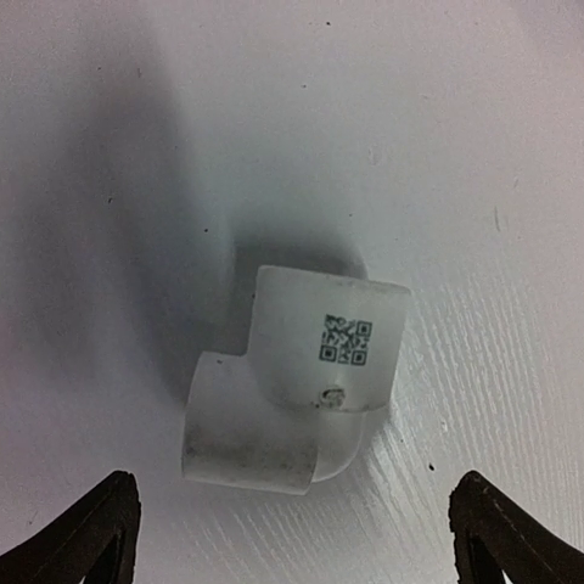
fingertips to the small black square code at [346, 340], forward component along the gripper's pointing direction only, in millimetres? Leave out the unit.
13
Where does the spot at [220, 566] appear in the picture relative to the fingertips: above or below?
below
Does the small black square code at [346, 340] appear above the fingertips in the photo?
yes
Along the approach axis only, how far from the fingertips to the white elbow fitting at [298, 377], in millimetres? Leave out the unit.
9
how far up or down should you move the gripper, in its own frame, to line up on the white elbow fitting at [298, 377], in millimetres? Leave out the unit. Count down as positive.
-31
